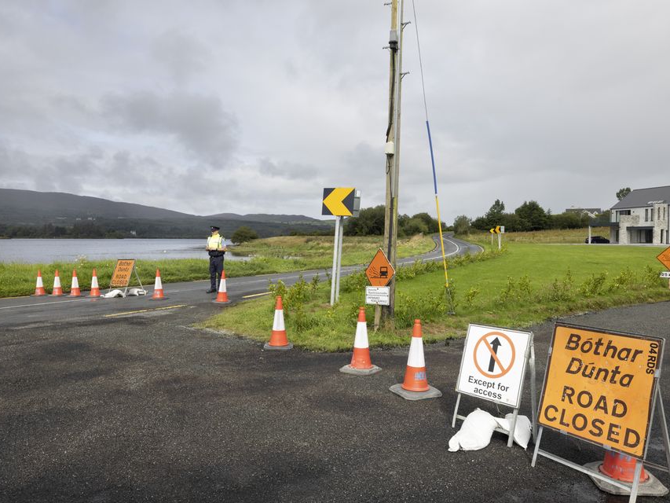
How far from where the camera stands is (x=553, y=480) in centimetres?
375

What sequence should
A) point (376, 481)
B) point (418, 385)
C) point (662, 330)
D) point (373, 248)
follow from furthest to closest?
point (373, 248) → point (662, 330) → point (418, 385) → point (376, 481)

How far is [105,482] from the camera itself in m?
3.61

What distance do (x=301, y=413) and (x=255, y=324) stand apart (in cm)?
485

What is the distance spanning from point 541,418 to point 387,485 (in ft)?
5.37

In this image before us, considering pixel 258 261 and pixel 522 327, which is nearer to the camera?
pixel 522 327

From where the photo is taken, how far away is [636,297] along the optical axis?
14.4 metres

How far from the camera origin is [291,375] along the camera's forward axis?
641cm

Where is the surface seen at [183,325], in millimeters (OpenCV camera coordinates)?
(-3170, 1556, 9938)

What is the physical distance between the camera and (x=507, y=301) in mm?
12646

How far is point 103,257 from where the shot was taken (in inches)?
1645

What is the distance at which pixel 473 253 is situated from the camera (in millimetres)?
35895

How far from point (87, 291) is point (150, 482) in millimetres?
15092

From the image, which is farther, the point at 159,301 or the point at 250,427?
the point at 159,301

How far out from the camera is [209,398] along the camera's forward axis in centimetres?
544

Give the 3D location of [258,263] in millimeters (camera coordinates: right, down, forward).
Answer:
(-4509, 721, 27780)

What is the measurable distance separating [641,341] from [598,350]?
348 millimetres

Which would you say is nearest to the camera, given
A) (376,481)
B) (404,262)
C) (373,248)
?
(376,481)

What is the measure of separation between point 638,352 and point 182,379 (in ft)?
16.8

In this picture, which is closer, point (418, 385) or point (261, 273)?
point (418, 385)

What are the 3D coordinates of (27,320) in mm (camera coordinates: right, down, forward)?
(-6698, 1502, 10428)

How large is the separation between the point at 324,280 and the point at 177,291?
6195 millimetres

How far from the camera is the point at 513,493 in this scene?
3.48 meters
